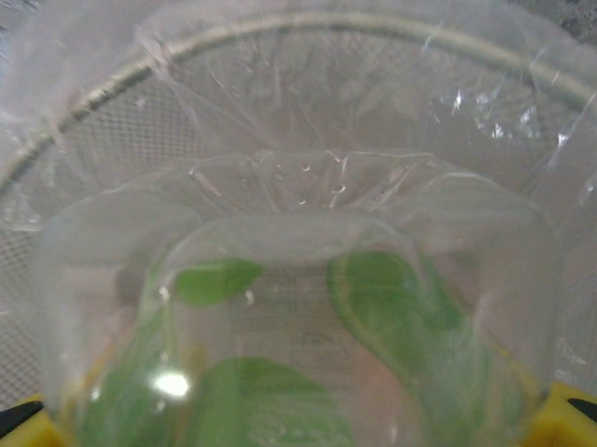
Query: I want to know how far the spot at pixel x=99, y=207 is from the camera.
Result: I'd say 116 mm.
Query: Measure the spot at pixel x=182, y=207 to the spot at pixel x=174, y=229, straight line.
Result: About 8 mm, straight-line.
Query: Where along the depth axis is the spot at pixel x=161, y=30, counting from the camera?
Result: Around 131 mm.
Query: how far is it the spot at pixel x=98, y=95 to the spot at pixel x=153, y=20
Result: About 35 mm, straight-line.
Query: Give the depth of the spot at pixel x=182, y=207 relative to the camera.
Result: It's 131 mm away.
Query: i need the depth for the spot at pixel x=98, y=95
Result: Approximately 137 mm.
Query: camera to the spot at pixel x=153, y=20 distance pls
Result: I'd estimate 132 mm.
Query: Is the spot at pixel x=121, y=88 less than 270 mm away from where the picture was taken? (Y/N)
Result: Y
